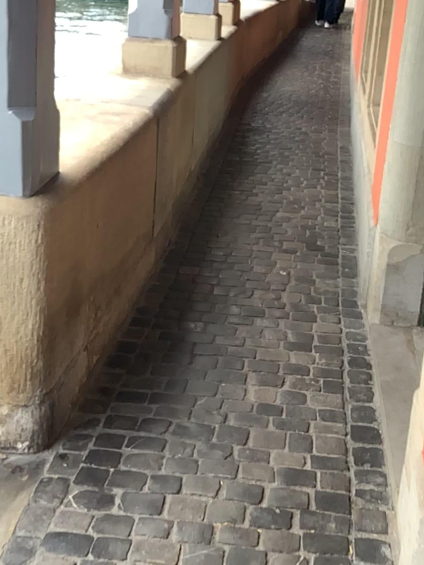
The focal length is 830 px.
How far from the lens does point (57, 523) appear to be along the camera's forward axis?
7.04ft

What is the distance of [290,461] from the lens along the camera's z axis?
242 centimetres

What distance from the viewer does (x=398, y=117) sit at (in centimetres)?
307

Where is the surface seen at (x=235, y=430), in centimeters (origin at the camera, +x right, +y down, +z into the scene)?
(7, 45, 256)

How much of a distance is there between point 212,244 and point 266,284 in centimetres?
52

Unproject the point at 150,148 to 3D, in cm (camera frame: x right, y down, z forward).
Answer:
(-25, -55, 336)

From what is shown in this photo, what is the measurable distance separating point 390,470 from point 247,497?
0.43 m

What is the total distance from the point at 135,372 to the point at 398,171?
1.21 m

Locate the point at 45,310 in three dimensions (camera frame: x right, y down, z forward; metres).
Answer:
(-0.46, 0.08, 2.37)

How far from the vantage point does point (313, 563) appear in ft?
6.70

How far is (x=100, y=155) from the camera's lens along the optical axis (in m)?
2.62

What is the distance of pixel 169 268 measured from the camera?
12.4 ft

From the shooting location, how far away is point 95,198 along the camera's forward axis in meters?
2.63

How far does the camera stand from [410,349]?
117 inches

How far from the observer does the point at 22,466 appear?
2361mm
